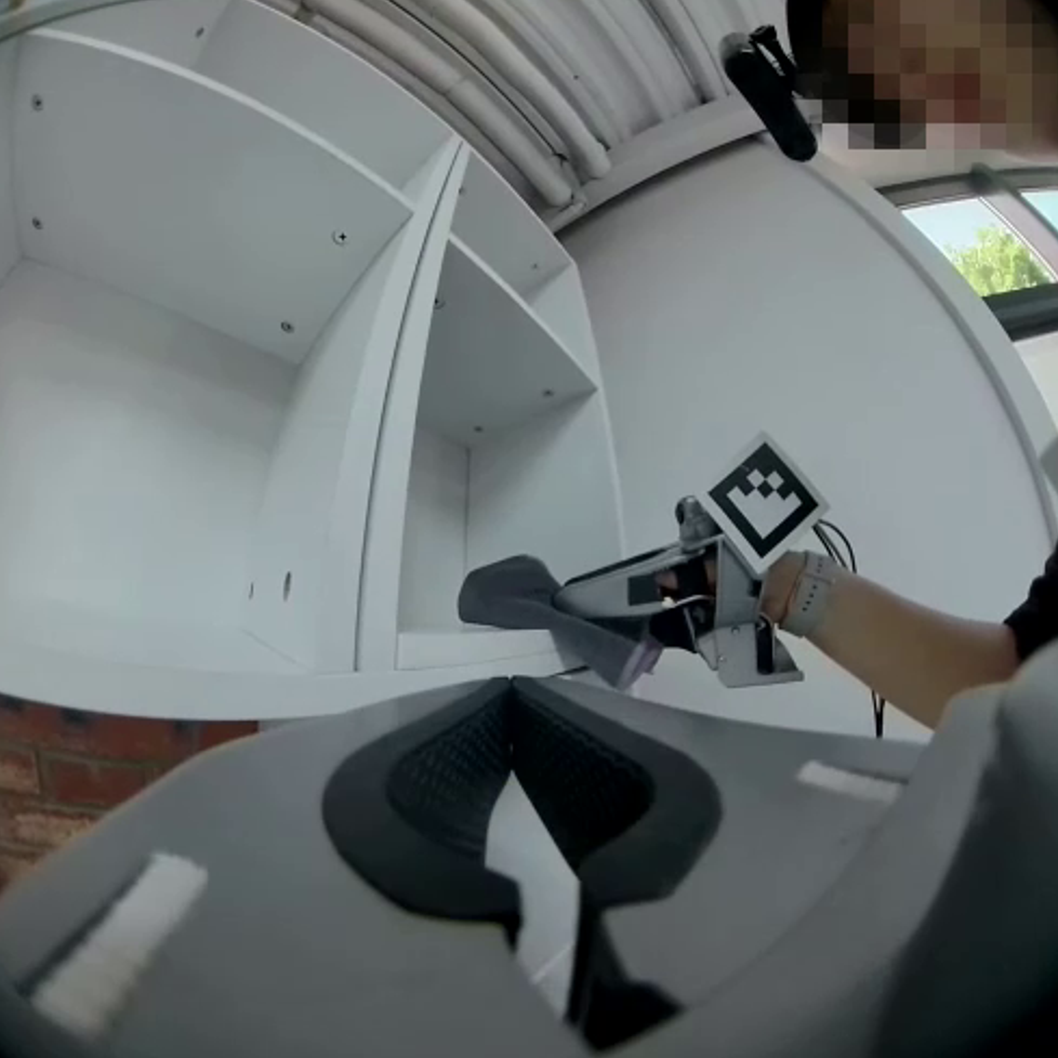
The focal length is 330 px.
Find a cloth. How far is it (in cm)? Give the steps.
Pixel: (511, 593)
Edges: (469, 575), (657, 659)
Span in pixels = √((657 − 469)² + (659 − 575)²) = 206 px
Actual span ≈ 16.4 cm
Depth = focal length × actual span ÷ span in pixels = 330 × 16.4 ÷ 206 = 26.3 cm
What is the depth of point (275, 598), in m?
0.162
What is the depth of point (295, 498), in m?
0.172
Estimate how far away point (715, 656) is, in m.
0.200
